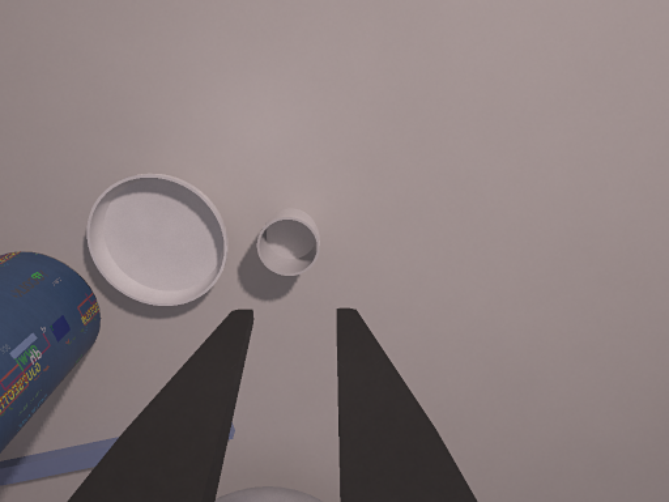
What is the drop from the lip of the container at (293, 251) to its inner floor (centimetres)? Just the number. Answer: 1.8
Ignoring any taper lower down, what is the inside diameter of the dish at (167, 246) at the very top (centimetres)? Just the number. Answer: 7.1
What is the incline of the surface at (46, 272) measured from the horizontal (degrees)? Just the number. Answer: 90
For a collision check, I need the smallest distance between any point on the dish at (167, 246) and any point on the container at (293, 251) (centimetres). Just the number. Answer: 1.8
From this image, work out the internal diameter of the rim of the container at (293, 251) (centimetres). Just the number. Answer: 3.0
